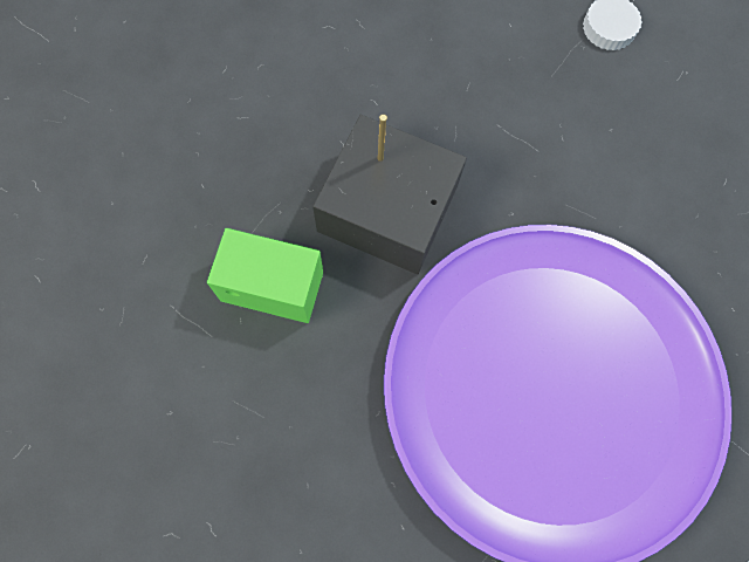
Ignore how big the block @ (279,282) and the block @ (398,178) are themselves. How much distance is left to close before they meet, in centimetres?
2.8 centimeters
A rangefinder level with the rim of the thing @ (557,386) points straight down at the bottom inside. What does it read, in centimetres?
1.5 centimeters
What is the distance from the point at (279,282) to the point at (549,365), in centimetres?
20.7 centimeters
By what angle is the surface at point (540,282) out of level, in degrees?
0°
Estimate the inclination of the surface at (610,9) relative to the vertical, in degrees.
90°
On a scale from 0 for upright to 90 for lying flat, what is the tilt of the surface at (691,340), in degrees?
62°
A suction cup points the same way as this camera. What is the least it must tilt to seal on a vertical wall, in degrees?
73°
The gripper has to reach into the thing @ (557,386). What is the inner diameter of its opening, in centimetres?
23.8 centimeters
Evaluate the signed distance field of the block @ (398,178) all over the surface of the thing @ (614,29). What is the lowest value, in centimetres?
18.5 centimeters
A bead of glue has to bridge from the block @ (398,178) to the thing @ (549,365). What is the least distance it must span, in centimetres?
0.8 centimeters
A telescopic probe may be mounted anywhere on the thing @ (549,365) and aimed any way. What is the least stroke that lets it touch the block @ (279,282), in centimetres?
6.3 centimeters
